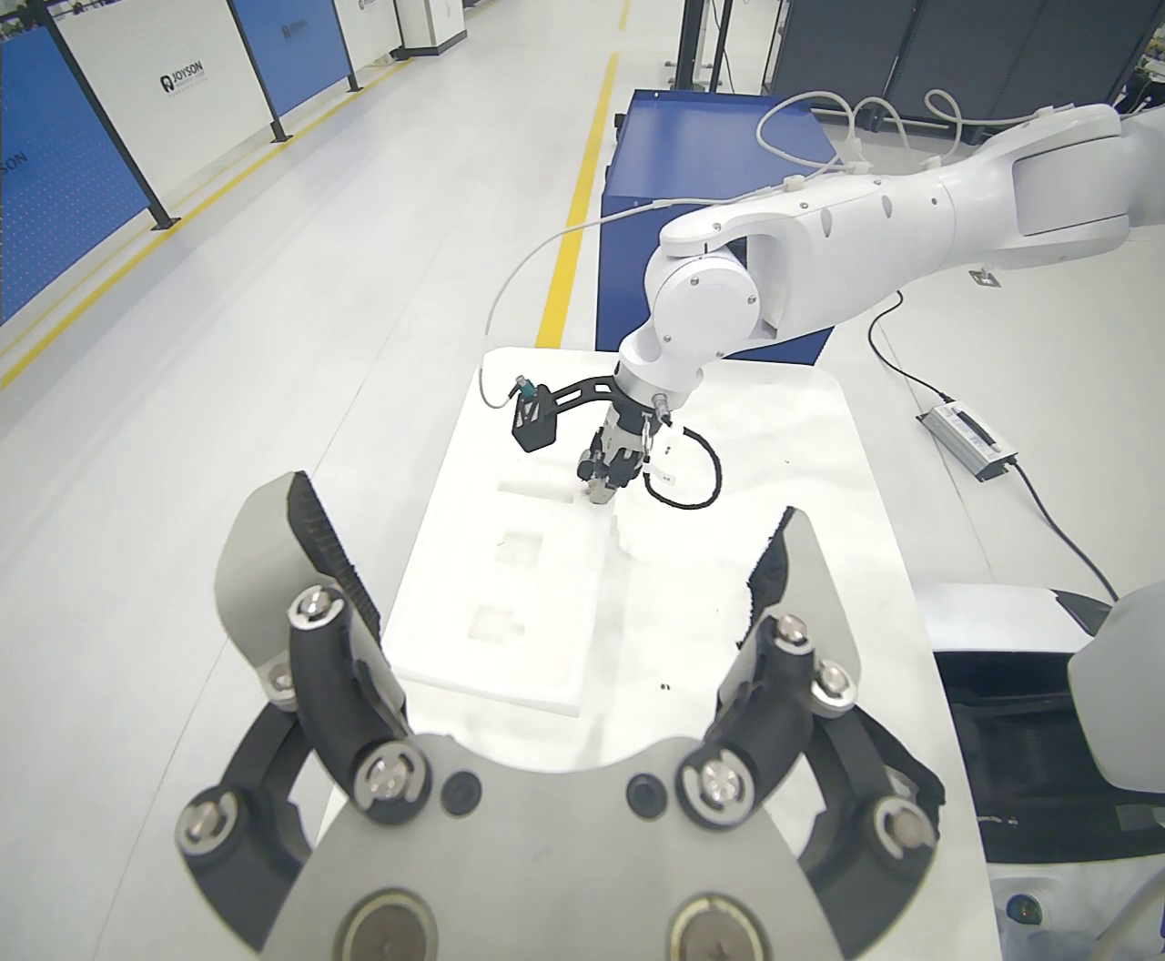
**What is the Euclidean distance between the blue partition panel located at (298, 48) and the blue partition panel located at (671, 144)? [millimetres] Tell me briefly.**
I get 4603 mm.

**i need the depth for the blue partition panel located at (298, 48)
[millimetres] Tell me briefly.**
3293 mm, roughly.

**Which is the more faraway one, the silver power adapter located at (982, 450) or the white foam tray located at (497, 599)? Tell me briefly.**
The silver power adapter, I'd say.

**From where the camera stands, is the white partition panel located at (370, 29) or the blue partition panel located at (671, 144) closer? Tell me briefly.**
The blue partition panel sits closer.

